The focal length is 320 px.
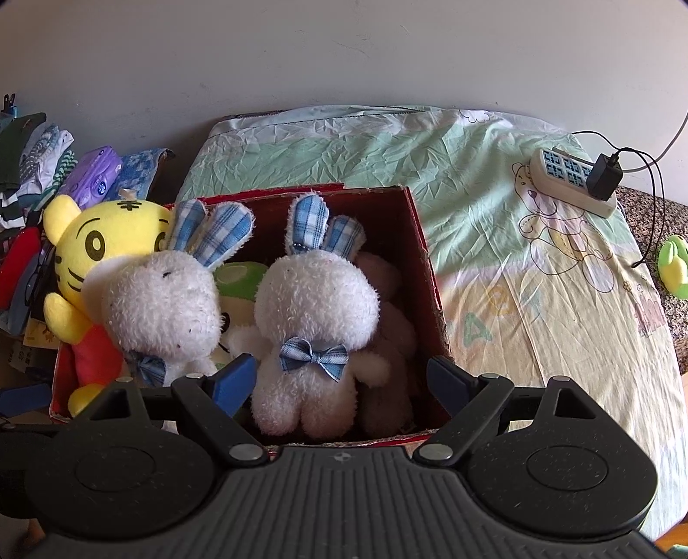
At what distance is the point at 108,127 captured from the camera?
0.550 metres

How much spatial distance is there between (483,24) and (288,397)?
2.059 feet

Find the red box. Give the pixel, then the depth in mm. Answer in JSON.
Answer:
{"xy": [424, 267], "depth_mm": 218}

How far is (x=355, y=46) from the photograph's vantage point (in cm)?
46.5

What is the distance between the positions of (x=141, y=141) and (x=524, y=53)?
834 millimetres

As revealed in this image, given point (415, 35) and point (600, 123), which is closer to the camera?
point (415, 35)

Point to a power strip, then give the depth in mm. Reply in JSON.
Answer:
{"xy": [568, 180], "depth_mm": 419}

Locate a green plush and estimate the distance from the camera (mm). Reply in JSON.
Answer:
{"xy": [240, 280], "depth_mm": 229}

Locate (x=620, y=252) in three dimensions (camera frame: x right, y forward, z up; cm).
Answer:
(45.0, 38.5, 4.4)

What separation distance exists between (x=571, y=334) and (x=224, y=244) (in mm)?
387

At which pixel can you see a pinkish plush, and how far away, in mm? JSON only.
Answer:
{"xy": [387, 339], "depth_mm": 240}

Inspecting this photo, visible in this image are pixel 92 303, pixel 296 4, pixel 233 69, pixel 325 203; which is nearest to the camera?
pixel 92 303

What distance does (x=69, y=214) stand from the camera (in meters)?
0.178

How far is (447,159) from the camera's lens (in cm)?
47.8

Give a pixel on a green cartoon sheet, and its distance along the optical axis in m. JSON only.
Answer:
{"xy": [495, 214], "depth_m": 0.420}

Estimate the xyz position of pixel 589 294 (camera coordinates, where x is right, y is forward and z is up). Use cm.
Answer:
(33.3, 35.0, -1.9)

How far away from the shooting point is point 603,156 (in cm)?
36.0

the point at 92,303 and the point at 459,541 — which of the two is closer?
the point at 459,541

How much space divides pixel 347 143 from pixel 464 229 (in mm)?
237

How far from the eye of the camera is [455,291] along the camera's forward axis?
357mm

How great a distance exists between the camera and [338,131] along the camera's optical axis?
517 millimetres

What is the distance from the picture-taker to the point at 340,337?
0.620ft
